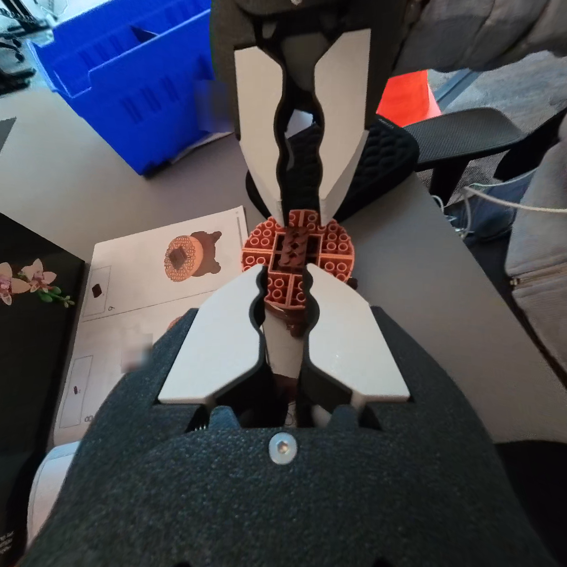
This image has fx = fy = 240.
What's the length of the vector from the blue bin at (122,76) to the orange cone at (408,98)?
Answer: Roughly 119.3 cm.
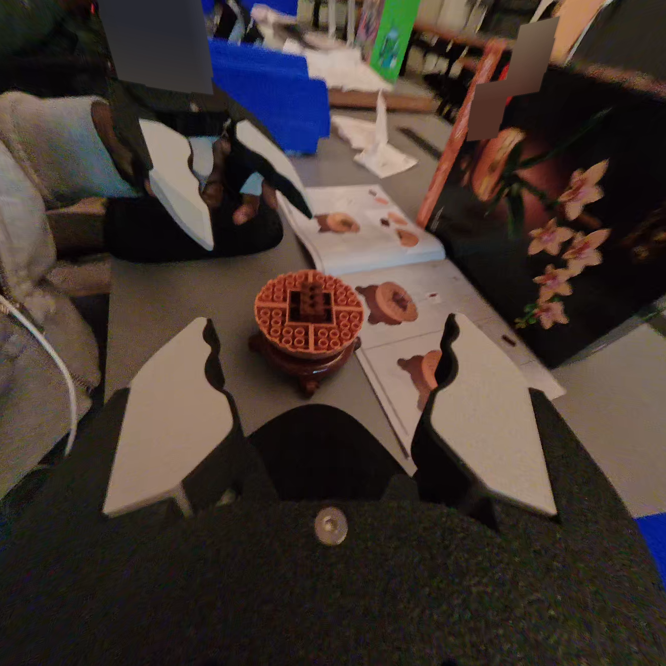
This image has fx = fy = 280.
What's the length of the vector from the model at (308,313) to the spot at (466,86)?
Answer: Roughly 294.8 cm.
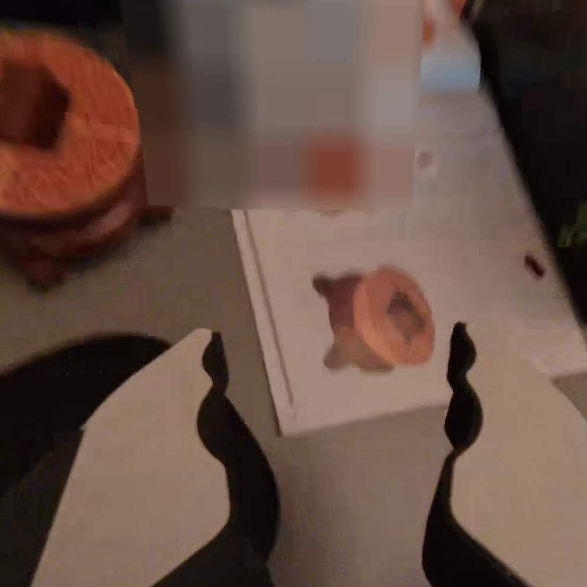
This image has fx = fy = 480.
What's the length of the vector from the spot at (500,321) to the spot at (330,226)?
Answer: Roughly 10.5 cm.
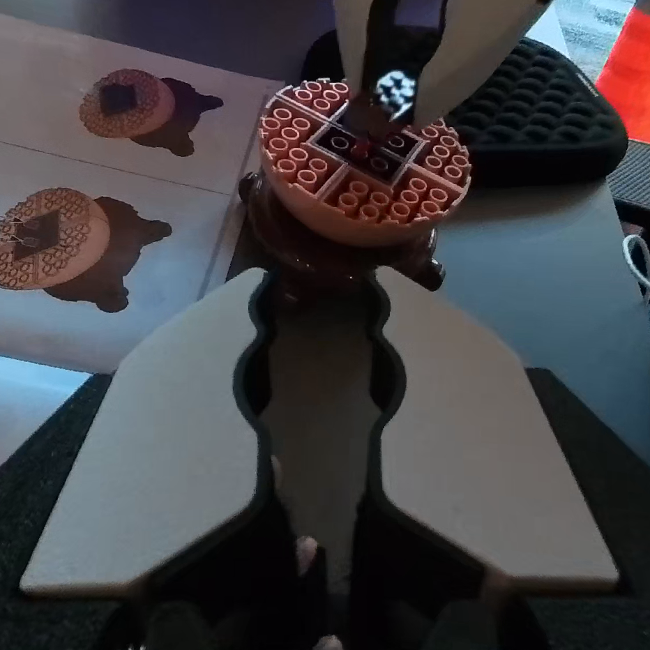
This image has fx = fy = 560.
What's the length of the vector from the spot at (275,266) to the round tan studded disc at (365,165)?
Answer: Roughly 5.6 cm.
